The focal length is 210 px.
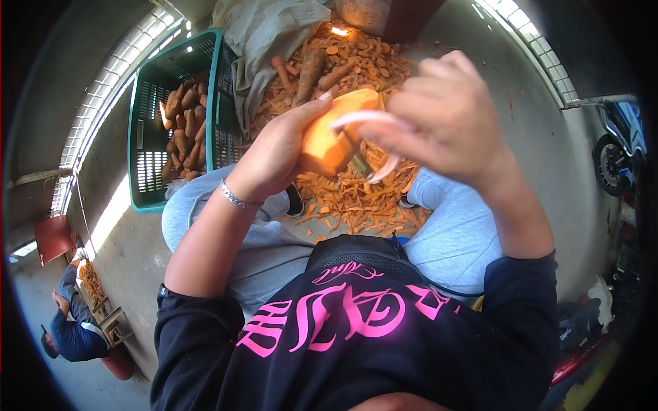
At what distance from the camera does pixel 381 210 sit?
2.343 feet

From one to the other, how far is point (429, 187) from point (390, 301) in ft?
1.32

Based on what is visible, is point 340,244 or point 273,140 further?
point 340,244

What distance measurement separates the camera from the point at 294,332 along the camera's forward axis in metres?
0.17

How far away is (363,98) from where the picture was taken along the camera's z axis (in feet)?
0.65

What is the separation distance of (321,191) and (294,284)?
0.44 m

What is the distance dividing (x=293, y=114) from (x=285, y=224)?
602 millimetres

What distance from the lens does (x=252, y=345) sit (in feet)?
0.55

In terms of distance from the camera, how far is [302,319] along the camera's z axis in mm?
189

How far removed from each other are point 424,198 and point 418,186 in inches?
1.63

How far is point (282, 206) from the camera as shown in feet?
1.81

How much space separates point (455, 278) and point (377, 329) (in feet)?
0.69

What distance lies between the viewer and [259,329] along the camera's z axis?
0.19 metres

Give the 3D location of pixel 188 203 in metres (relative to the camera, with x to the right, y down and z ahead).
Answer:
(-0.217, -0.005, 0.271)

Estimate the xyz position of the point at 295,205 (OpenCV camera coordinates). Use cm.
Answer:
(-11.3, -0.2, 67.7)

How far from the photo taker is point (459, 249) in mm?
306

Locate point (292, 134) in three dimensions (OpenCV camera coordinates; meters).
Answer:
(-0.031, -0.060, 0.166)

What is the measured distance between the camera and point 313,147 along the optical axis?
17.9 cm

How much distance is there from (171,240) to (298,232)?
1.687 feet
